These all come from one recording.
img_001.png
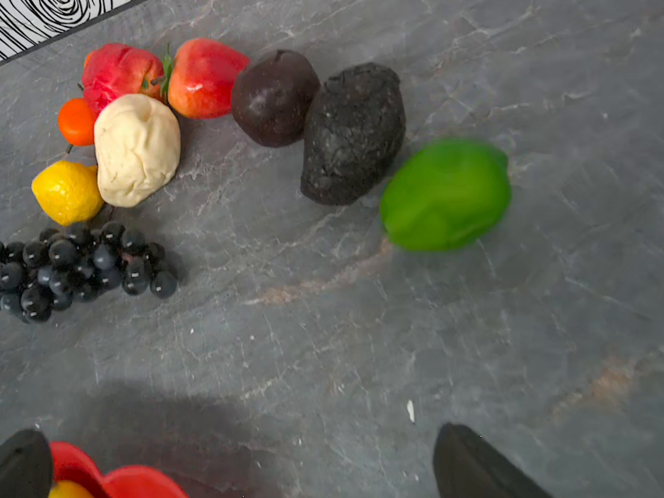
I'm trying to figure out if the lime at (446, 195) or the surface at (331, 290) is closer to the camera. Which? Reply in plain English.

That would be the lime at (446, 195).

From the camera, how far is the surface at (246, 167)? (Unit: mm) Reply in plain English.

About 303 millimeters from the camera.

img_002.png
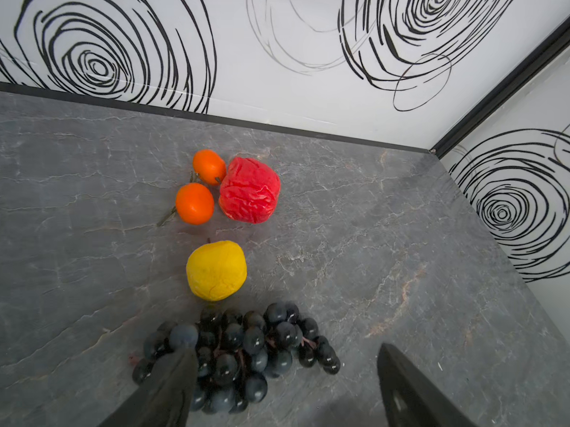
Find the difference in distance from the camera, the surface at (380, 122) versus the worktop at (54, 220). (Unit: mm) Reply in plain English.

Depth difference is 314 millimeters.

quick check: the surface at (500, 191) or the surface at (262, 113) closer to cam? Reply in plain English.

The surface at (262, 113), by the look of it.

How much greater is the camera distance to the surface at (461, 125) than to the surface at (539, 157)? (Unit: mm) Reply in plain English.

110 millimeters behind.

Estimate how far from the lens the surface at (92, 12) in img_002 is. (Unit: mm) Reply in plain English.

I'd estimate 291 millimeters.

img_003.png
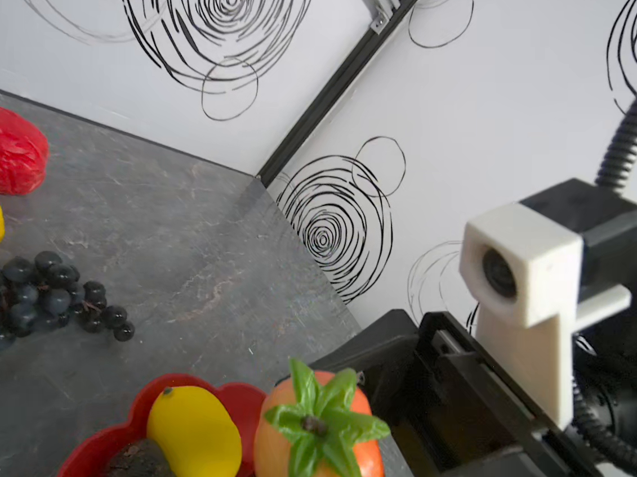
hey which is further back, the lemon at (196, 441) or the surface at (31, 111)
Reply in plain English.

The surface at (31, 111), it's more distant.

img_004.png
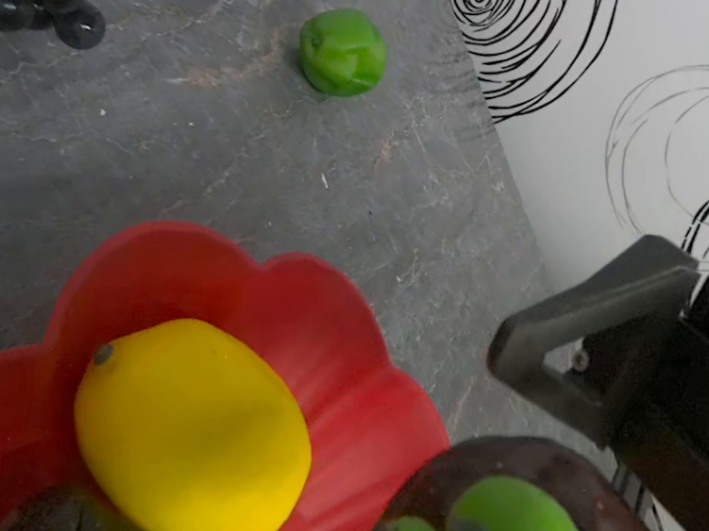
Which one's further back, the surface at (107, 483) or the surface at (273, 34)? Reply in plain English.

The surface at (273, 34), I'd say.

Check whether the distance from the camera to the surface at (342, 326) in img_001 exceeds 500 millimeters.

No.

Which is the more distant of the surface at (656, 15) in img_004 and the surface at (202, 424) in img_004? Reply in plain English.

The surface at (656, 15) in img_004, I'd say.

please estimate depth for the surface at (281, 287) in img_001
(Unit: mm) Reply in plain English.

Its depth is about 266 millimeters.

